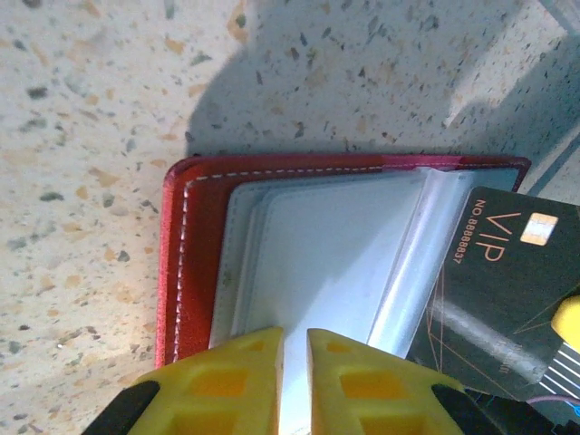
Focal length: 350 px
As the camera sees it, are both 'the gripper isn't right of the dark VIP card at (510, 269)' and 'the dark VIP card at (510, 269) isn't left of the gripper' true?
yes
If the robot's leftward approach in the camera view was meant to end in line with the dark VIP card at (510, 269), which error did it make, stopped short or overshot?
overshot
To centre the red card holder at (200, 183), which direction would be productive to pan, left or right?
left
